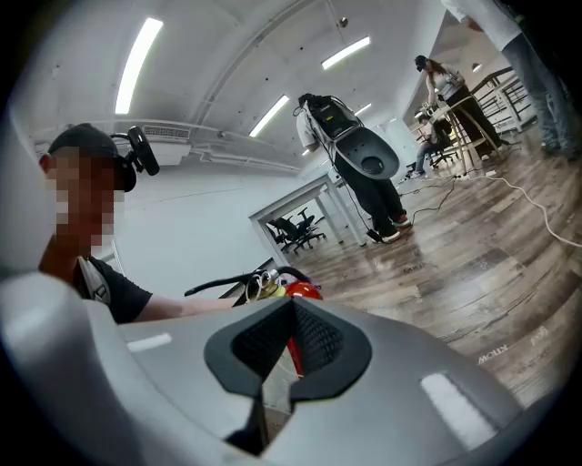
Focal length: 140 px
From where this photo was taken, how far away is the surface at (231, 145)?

Somewhere near 329.7 centimetres.

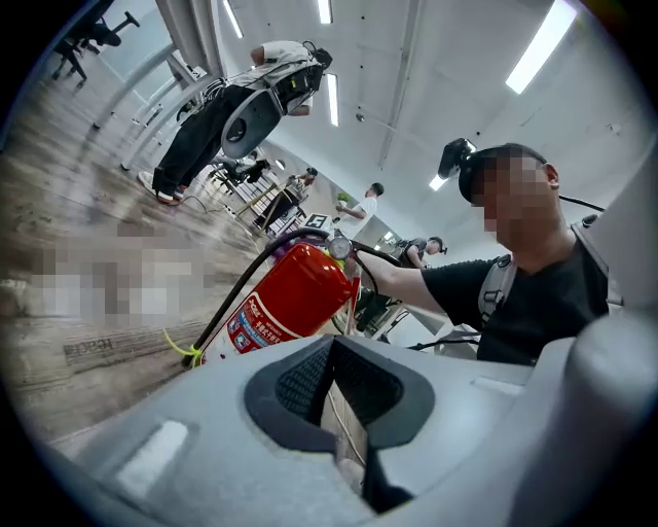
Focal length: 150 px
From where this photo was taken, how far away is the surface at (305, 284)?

Somewhere near 20.4 centimetres.

